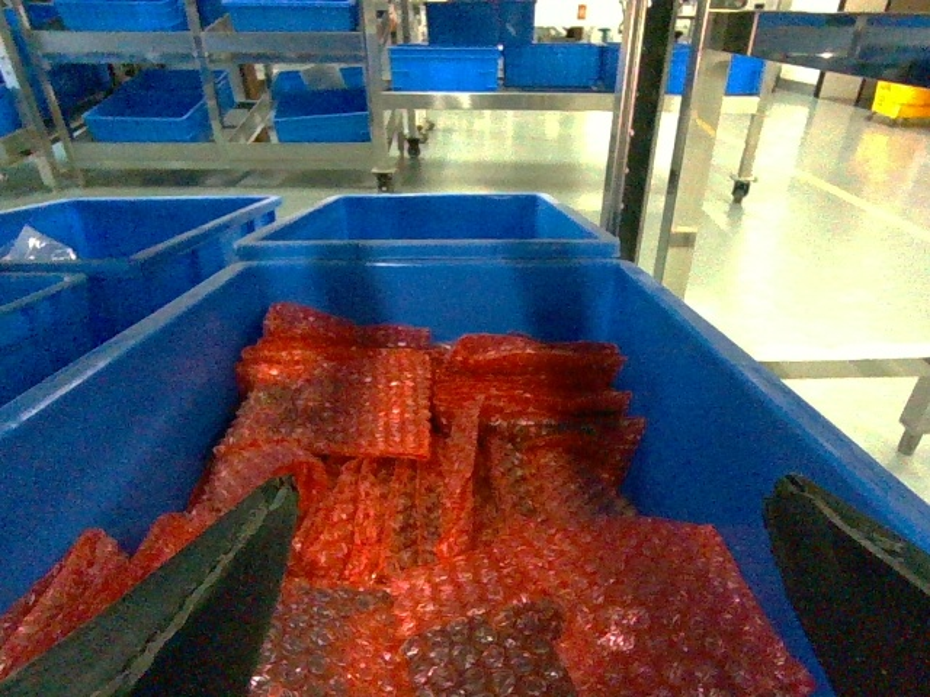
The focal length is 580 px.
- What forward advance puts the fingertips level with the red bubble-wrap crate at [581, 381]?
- 303 mm
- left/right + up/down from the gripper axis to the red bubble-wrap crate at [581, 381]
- 68 mm to the right, then 167 mm down
